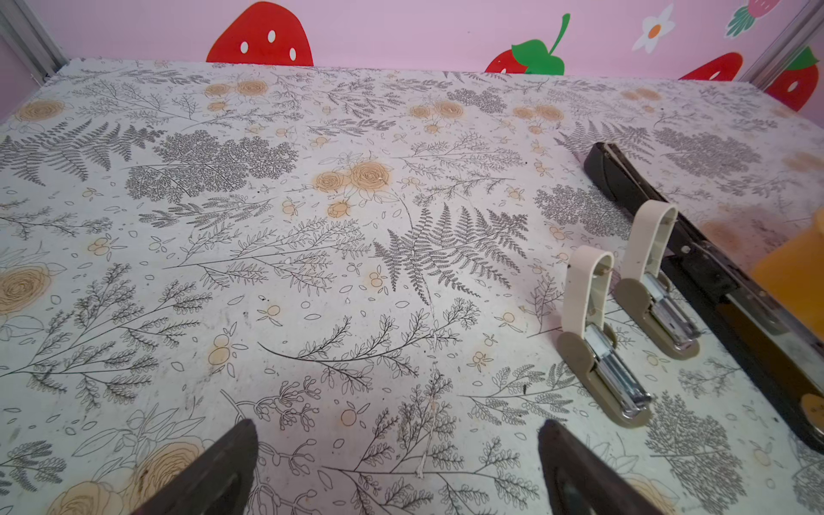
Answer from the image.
If the gripper needs to reach the small whitish stapler near <588, 342>, does it go left or right from the camera's viewpoint?
A: right
B: left
=> A: right
Which of right or left would make the claim 'the long black stapler near <702, 277> isn't on the gripper's ___' a lie, judging by the camera view?
A: left
B: right
=> B: right
